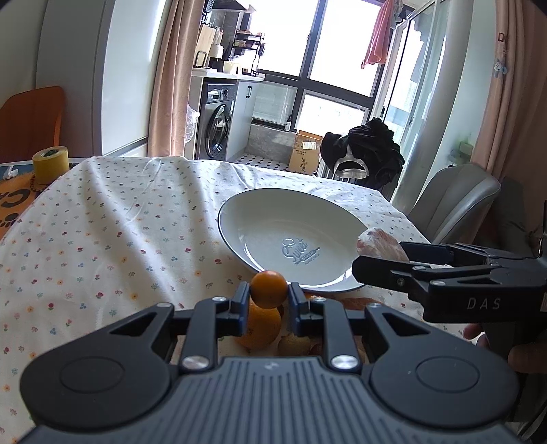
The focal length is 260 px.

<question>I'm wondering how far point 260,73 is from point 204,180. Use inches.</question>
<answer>103.0 in</answer>
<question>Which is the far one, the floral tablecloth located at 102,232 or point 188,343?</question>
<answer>the floral tablecloth located at 102,232</answer>
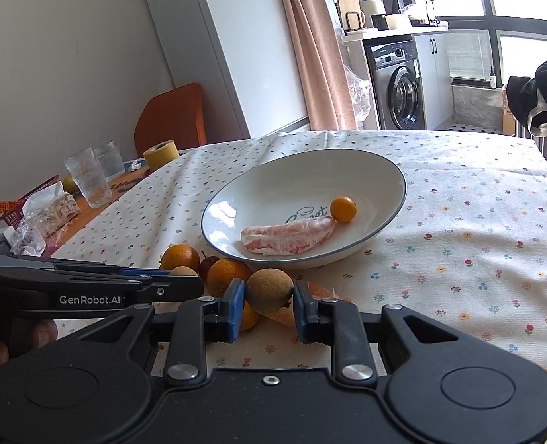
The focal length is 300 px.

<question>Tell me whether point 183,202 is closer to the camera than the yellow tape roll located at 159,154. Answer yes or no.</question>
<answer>yes</answer>
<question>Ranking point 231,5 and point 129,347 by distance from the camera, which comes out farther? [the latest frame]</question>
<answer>point 231,5</answer>
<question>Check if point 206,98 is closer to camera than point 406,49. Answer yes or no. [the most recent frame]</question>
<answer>yes</answer>
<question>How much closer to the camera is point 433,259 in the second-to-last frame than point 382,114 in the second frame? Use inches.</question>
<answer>53.9 in</answer>
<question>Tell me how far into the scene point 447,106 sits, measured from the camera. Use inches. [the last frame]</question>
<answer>83.1 in</answer>
